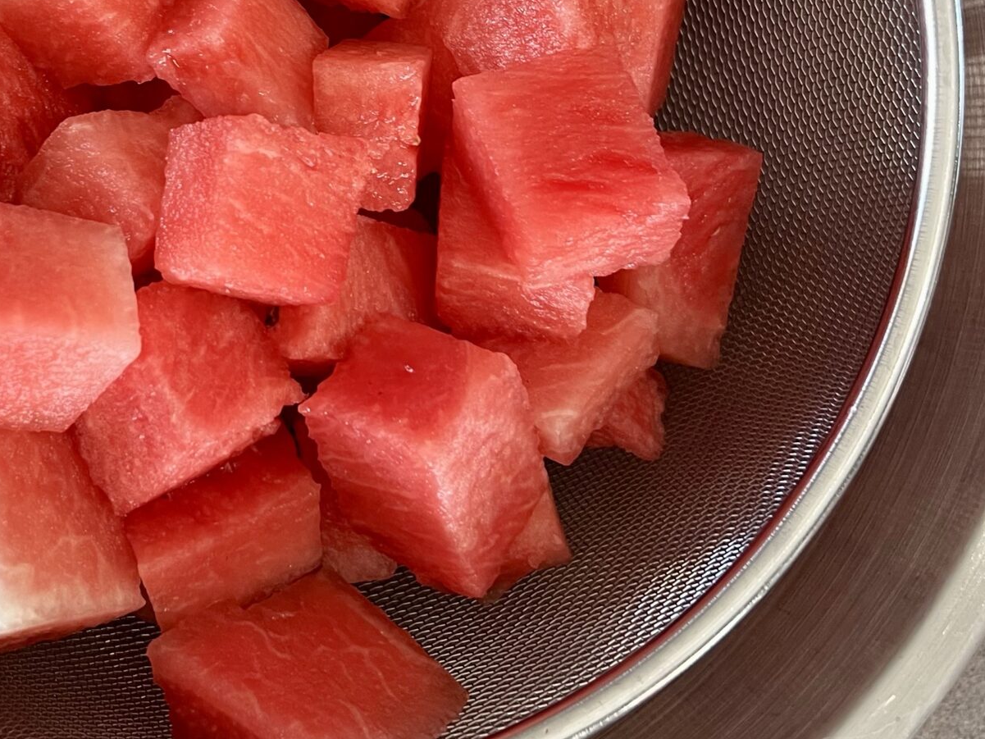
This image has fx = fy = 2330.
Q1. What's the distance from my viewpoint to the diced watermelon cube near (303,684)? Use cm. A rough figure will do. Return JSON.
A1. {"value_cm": 32}

